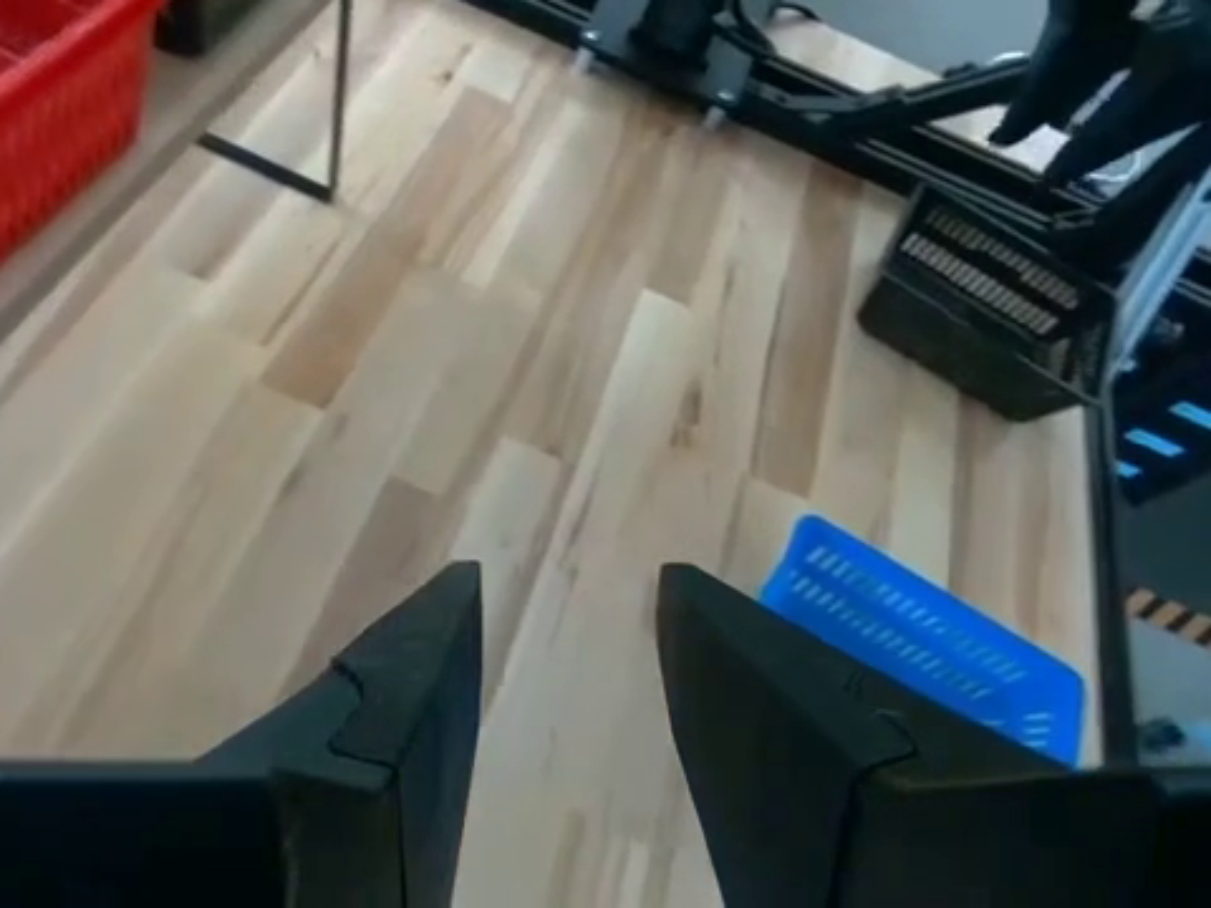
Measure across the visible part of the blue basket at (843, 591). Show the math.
Physical size ≈ 15.2 cm
Edge pixels: (784, 557), (1080, 730)
Size in the image = √((1080 - 784)² + (730 - 557)²) = 343 px
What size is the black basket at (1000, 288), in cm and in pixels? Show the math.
Physical size ≈ 15.3 cm
Edge pixels: (892, 250), (1098, 377)
Size in the image = √((1098 - 892)² + (377 - 250)²) = 242 px
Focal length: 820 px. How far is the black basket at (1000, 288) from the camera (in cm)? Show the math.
Depth = focal length × physical size / size in the image = 820 × 15.3 / 242 = 51.8 cm
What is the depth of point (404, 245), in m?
0.49
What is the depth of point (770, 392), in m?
0.51
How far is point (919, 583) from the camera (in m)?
0.38
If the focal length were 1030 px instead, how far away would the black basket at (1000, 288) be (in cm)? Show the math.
Depth = focal length × physical size / size in the image = 1030 × 15.3 / 242 = 65.1 cm
